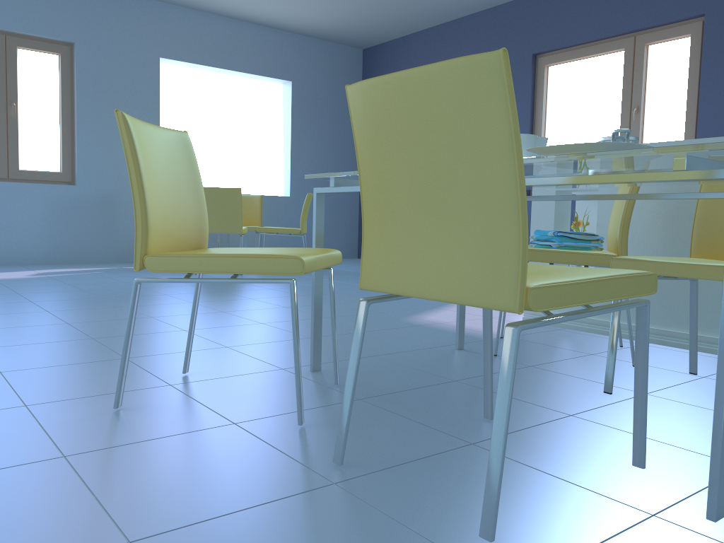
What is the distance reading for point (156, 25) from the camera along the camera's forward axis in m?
5.99

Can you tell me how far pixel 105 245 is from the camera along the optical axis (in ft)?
19.2

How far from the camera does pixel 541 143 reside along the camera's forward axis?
153 centimetres

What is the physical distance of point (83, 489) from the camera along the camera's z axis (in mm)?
1048

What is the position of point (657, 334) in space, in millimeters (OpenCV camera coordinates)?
(1175, 251, 2489)

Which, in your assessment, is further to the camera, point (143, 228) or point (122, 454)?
point (143, 228)

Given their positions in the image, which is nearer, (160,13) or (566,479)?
(566,479)

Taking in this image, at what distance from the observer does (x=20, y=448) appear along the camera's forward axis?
1.22 m

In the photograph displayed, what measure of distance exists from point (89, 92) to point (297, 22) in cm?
222

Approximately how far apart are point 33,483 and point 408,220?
0.78 m

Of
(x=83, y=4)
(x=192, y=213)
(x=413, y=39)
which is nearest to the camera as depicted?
(x=192, y=213)

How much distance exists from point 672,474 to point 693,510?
157mm

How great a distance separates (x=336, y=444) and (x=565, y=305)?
0.50 metres

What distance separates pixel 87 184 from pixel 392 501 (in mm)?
5467

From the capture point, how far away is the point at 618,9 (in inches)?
194

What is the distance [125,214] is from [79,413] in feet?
15.9

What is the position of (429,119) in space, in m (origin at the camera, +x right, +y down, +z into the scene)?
(0.10, -0.23, 0.96)

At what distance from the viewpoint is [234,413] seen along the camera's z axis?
1473mm

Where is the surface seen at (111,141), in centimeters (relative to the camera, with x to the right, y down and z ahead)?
(-233, -120, 582)

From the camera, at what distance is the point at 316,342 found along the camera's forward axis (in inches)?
74.6

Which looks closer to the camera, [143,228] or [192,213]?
[143,228]

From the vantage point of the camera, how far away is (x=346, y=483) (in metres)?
1.10

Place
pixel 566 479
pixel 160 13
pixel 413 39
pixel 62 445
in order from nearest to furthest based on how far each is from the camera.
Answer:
pixel 566 479 < pixel 62 445 < pixel 160 13 < pixel 413 39
